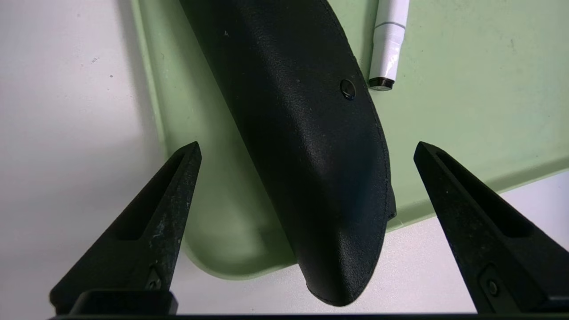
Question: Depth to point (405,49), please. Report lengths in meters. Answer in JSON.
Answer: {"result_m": 0.19}

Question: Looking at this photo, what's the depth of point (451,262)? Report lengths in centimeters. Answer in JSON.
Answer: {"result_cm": 23}

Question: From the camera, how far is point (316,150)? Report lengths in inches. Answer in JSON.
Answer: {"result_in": 5}

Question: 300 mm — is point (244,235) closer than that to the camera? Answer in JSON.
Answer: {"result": true}

